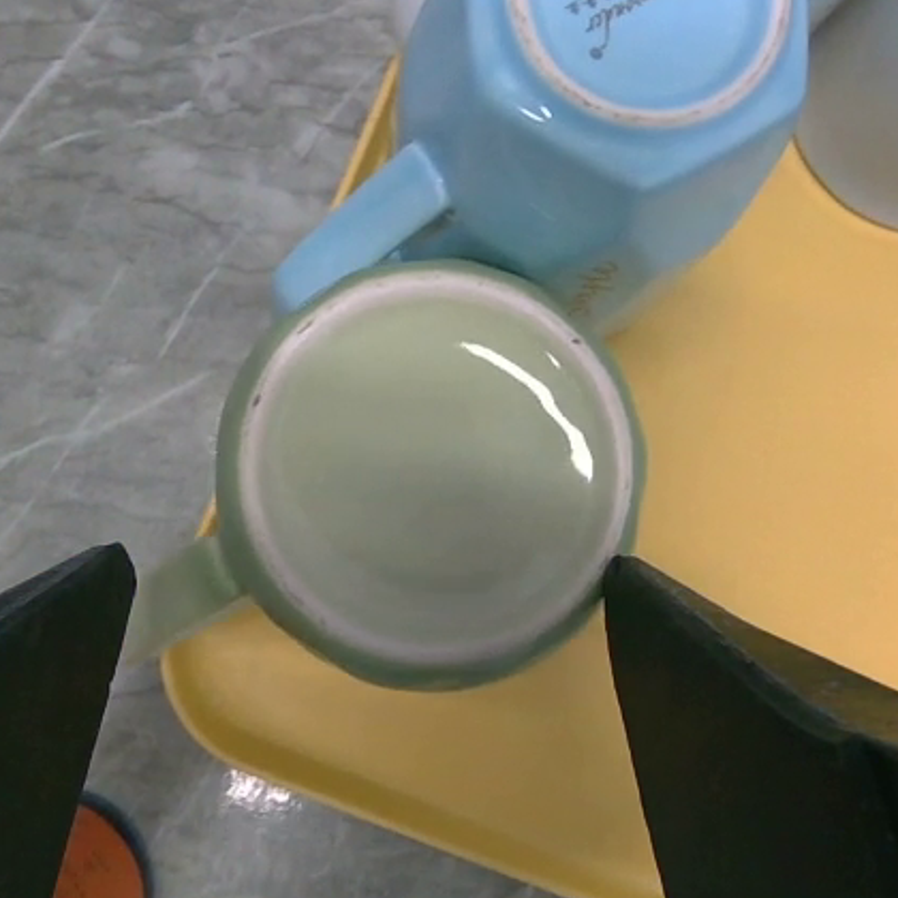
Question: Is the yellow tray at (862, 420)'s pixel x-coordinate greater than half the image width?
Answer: yes

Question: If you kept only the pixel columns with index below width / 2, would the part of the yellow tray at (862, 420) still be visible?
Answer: no

